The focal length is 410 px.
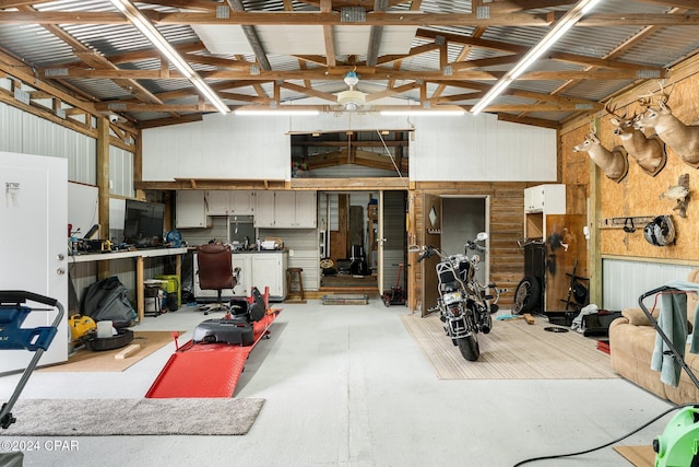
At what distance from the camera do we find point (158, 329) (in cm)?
577

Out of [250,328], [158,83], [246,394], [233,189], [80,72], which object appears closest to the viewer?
[246,394]

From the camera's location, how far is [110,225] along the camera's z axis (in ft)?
22.0

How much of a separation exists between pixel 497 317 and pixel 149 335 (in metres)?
5.17

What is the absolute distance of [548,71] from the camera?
17.5 feet

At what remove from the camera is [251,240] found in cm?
880

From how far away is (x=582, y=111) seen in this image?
20.9 ft

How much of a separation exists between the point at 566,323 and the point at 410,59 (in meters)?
4.50

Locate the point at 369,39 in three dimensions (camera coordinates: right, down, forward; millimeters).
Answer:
(207, -1976, 4191)

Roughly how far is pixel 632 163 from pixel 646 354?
10.7 ft

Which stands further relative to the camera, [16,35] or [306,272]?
[306,272]

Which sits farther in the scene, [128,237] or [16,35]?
[128,237]

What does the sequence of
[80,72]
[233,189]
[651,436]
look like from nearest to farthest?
[651,436], [80,72], [233,189]

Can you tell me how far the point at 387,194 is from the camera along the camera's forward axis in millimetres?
10289

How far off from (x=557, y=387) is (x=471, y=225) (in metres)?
5.92

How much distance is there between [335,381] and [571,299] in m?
4.63

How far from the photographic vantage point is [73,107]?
5898mm

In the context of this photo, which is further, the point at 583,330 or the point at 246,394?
the point at 583,330

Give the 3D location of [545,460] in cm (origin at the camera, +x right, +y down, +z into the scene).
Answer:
(112, 130, 235)

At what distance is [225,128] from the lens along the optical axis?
25.5ft

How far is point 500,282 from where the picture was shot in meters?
7.61

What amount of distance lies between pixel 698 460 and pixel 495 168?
21.0ft

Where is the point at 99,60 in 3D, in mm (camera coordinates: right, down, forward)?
(-2879, -1991, 4730)
